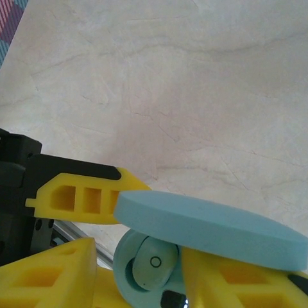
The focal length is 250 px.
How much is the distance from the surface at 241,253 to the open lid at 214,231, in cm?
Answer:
0.9 centimeters
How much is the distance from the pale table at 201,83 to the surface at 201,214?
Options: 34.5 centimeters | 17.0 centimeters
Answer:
34.5 centimeters
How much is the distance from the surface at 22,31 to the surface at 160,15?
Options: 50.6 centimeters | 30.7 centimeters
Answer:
30.7 centimeters
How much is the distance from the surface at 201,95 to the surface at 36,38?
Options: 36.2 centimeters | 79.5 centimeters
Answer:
36.2 centimeters
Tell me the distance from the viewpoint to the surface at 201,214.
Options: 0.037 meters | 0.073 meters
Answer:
0.073 meters
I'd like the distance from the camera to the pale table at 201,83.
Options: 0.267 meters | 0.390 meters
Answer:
0.390 meters
